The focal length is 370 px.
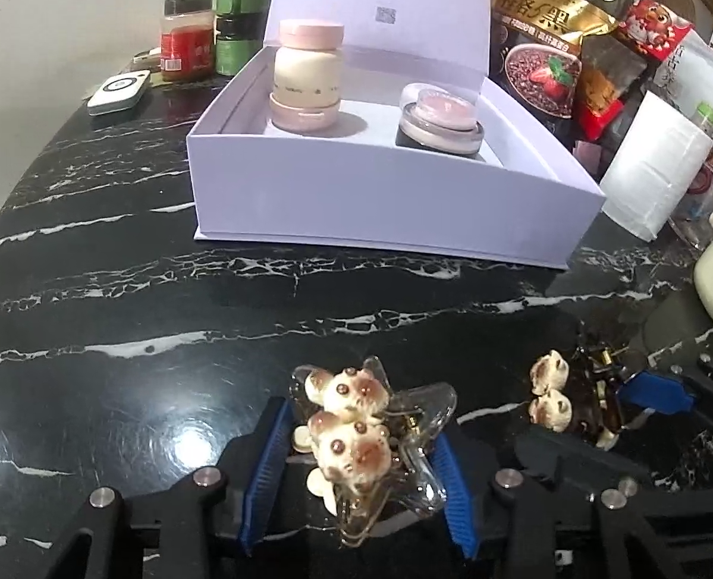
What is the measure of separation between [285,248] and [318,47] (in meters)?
0.163

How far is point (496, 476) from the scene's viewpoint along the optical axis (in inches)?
2.87

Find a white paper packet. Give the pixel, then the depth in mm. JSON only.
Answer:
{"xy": [652, 167], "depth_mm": 230}

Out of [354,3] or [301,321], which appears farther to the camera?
[354,3]

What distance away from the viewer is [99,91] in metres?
0.288

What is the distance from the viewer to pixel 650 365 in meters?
0.167

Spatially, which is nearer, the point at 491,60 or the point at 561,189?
the point at 561,189

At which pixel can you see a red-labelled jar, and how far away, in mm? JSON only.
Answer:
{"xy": [188, 36], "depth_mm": 314}

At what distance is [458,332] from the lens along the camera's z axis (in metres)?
0.164

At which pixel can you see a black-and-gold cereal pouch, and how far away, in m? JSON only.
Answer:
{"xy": [556, 24], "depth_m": 0.263}

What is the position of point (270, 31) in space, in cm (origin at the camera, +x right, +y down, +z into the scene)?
(-8.1, -24.7, 27.8)

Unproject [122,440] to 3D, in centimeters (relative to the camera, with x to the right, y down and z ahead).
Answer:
(-8.8, 5.5, 10.7)

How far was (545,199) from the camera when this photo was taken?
6.72 inches

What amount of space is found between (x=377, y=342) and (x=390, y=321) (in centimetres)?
1.4

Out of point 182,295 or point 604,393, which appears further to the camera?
point 182,295

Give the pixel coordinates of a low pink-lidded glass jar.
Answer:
(440, 119)

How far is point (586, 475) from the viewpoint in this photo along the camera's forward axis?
0.286ft

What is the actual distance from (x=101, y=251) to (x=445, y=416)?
0.619 ft

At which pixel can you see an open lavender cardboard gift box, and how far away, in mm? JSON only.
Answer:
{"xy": [372, 208], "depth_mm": 174}

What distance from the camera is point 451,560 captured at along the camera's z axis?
0.097 metres

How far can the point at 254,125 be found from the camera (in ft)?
0.872

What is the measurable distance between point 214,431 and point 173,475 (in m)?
0.023

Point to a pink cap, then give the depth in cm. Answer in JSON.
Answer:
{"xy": [312, 35], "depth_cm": 21.6}
